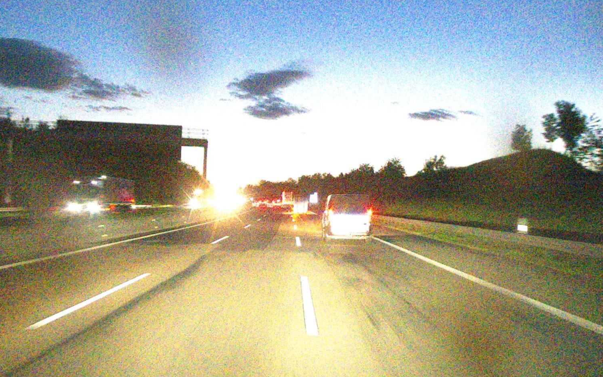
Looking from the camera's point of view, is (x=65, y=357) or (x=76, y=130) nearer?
(x=65, y=357)

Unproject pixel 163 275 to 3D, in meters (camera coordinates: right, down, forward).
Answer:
(-3.00, 1.81, 14.15)

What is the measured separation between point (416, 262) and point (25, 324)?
1214 centimetres

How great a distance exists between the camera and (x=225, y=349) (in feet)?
23.1

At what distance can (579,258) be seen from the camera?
19.4 metres

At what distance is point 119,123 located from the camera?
225ft

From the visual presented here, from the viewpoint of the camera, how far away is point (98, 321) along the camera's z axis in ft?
27.9

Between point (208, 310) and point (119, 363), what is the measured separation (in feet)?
10.9

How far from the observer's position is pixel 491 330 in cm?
824

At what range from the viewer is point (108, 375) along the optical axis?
5.88m

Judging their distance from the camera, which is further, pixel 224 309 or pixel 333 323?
pixel 224 309

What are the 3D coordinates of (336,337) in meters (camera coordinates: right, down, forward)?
(0.43, 1.71, 7.76)

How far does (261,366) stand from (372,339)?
1826 mm

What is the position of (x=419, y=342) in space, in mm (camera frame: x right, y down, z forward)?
(1378, 1714, 7529)

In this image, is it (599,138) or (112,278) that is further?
(599,138)

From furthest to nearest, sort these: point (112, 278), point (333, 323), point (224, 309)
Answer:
point (112, 278), point (224, 309), point (333, 323)

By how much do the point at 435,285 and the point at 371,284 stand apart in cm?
127

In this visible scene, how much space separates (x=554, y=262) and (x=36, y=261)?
1430cm

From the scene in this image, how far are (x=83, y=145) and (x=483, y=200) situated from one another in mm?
43136

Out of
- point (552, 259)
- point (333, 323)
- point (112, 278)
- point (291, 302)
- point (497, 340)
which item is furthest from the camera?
point (552, 259)

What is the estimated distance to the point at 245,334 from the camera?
7.88 meters

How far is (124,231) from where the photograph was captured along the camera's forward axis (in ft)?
102

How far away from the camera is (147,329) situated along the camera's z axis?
8.08m
